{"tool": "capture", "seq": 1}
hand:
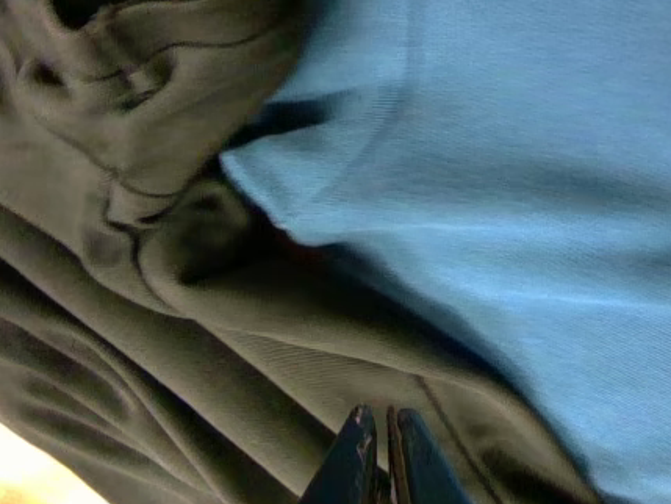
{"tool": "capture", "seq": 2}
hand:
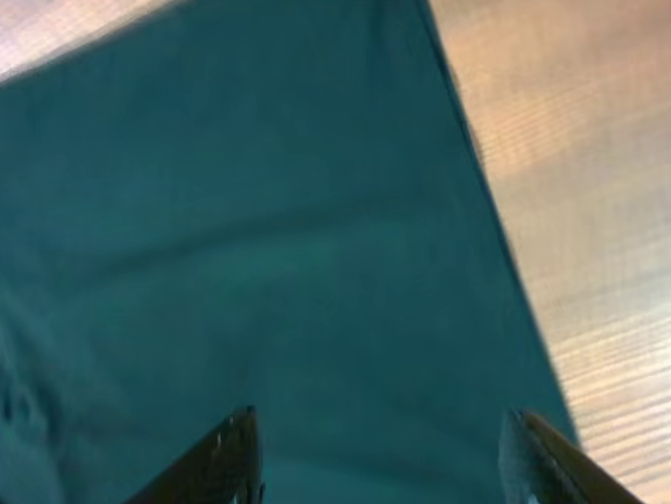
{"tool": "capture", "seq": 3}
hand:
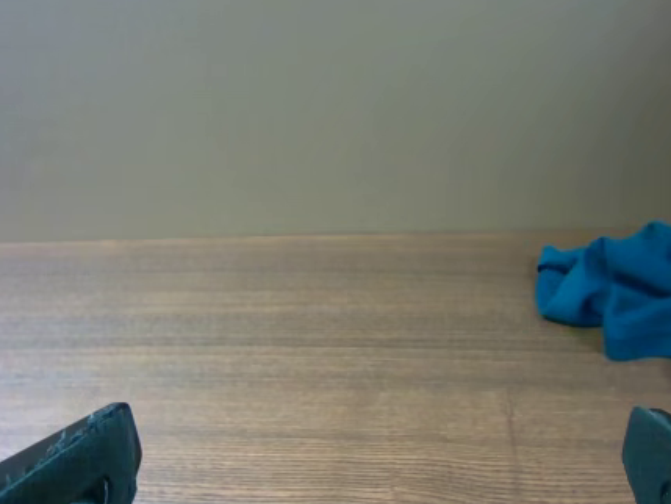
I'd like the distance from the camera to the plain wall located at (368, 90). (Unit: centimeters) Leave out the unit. 55
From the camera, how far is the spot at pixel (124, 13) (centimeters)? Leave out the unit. 55
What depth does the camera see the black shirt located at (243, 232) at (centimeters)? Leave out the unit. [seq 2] 36
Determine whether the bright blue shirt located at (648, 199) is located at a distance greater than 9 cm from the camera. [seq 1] Yes.
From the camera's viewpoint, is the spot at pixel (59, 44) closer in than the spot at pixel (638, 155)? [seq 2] No.
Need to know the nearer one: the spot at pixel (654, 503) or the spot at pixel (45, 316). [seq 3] spot at pixel (654, 503)
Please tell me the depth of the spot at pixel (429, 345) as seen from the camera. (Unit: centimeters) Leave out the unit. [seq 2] 33
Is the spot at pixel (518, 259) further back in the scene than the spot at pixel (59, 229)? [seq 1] No.
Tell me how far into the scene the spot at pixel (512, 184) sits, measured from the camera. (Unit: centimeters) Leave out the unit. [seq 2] 31
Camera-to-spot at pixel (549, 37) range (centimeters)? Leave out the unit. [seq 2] 29
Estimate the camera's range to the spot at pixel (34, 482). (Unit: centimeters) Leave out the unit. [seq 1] 43
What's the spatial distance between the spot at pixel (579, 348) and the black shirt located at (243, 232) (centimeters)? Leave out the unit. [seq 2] 24
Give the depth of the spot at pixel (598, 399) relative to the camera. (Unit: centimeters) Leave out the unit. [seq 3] 34
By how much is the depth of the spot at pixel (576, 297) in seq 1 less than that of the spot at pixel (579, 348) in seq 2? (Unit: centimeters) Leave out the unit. 16
